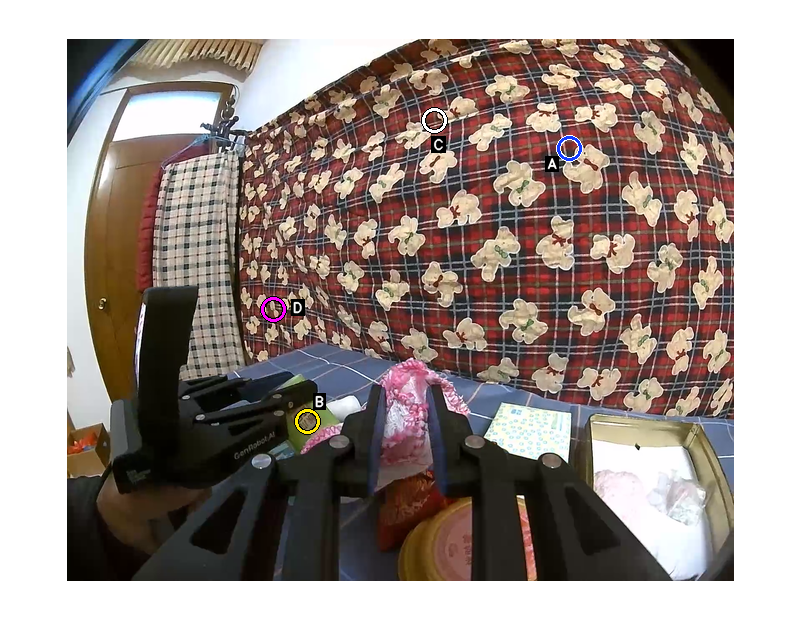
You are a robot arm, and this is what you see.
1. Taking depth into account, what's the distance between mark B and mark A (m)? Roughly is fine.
The distance separating mark B and mark A is roughly 0.45 m.
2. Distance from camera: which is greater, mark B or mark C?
From the camera's viewpoint, the farther of mark B and mark C is mark C.
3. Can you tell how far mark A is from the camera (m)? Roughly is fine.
Mark A has a depth from the camera of 0.24 m.
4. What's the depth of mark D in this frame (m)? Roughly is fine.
Mark D has a depth from the camera of 0.79 m.
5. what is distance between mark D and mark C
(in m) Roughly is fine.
Taking depth into account, mark D and mark C are 0.74 m apart.
